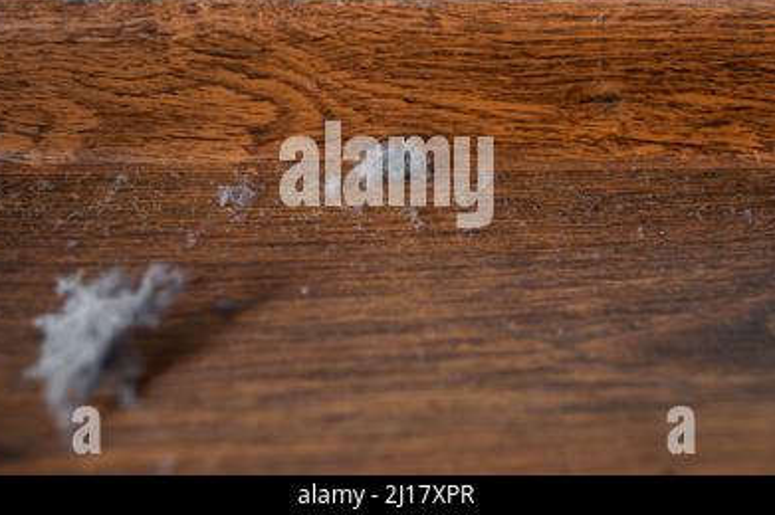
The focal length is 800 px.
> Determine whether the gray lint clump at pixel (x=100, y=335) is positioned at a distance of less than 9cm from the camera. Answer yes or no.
No.
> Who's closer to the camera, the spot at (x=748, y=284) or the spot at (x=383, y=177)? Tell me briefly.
the spot at (x=748, y=284)
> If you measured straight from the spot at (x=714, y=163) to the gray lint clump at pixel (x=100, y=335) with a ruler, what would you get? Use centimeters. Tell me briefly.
roughly 16.0cm
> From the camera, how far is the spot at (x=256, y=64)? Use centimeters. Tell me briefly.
The depth is 20.3cm.
